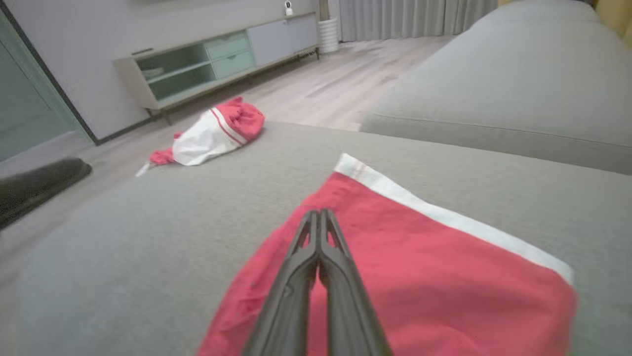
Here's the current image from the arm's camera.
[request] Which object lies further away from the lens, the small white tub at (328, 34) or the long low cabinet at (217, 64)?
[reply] It would be the small white tub.
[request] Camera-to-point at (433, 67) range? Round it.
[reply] Around 0.7 metres.
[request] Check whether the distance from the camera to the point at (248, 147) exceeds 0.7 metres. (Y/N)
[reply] N.
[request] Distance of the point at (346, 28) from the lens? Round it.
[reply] Close to 3.6 metres.
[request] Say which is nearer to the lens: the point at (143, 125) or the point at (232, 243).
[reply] I'd say the point at (232, 243).
